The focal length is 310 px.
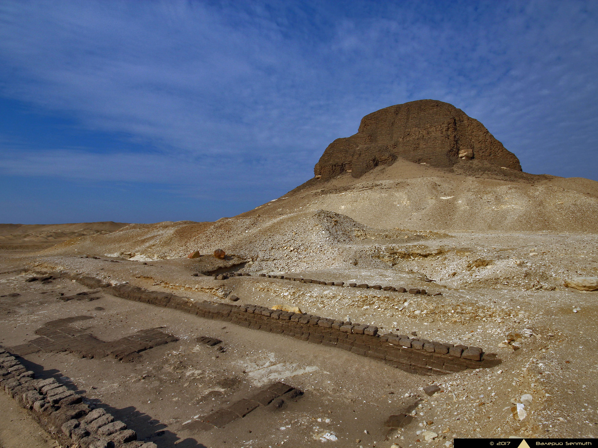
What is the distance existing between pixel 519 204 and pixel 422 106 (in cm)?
2778

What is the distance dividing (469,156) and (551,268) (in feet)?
116

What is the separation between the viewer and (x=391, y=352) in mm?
5606

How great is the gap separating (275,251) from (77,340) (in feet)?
31.3

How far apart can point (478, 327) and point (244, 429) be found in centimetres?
486

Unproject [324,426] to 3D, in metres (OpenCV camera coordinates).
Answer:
(0.33, 2.61, 3.99)

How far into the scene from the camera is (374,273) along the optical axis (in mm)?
10779

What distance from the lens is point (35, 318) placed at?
8.86 m

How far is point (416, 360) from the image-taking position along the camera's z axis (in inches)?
210

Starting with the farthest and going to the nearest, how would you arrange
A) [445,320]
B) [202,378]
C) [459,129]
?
[459,129] > [445,320] > [202,378]

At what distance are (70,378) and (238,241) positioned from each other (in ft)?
38.8

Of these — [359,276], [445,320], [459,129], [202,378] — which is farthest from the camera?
[459,129]

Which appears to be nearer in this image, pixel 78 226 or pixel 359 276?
pixel 359 276

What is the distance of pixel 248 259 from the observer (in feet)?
50.4

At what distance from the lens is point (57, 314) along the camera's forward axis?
30.3ft

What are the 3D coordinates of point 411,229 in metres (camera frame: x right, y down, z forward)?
(7.75, 0.39, 21.27)

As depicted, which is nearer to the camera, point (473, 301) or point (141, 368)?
point (141, 368)

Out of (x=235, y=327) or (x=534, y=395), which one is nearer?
(x=534, y=395)

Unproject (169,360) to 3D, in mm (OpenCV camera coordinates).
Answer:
(-2496, 2634, 6034)

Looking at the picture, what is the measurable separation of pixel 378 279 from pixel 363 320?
2641 mm

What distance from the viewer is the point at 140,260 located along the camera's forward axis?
18957mm

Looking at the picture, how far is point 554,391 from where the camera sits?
11.8ft

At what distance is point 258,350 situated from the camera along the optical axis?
644 centimetres
